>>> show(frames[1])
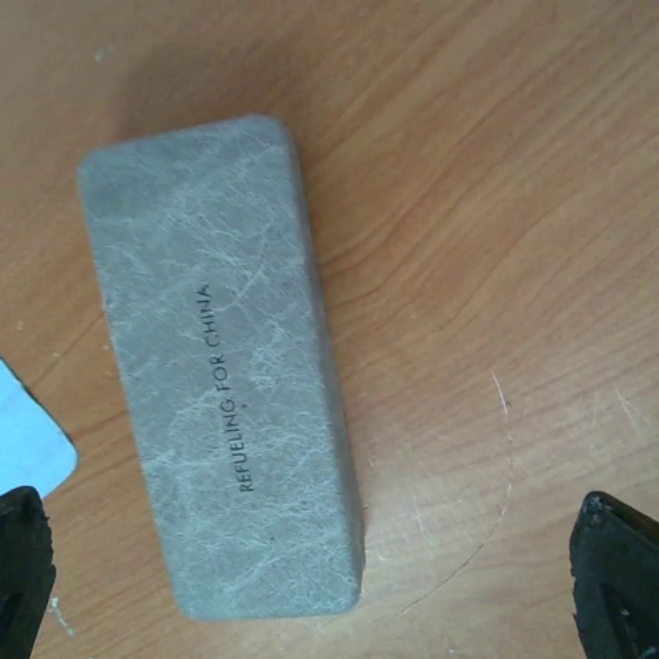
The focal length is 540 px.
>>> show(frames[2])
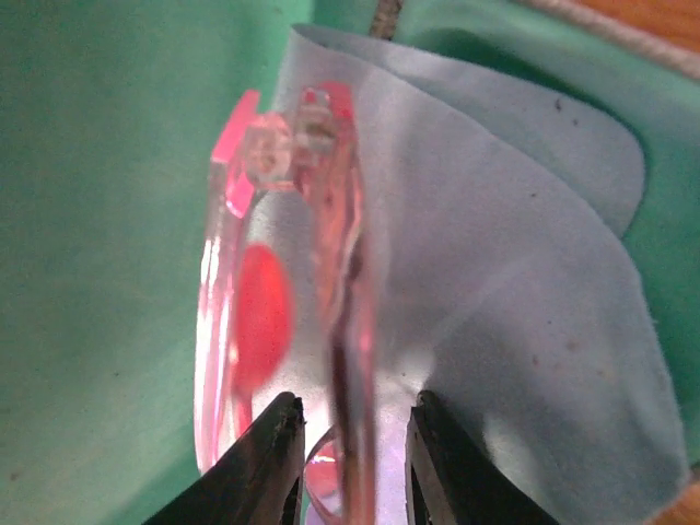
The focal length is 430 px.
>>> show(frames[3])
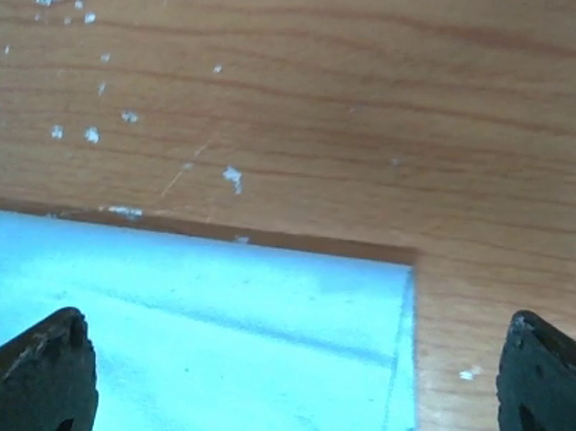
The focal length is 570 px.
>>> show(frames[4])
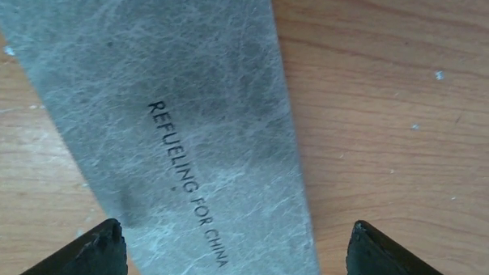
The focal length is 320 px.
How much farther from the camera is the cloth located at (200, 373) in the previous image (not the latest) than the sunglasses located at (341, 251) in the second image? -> 6.5 cm
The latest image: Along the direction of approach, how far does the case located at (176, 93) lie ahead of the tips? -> about 0.8 cm
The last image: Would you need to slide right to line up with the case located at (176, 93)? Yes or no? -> no
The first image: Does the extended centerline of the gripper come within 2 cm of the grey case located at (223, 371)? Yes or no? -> no
